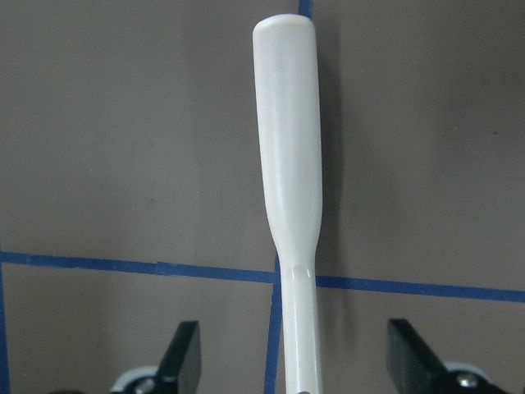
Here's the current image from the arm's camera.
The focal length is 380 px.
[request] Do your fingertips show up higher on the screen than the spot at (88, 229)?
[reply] No.
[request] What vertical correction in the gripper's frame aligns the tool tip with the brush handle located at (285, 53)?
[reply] Up by 13.8 cm.
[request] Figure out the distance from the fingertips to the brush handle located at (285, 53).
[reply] Approximately 16.1 cm.
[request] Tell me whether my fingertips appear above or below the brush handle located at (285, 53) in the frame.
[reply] Below.
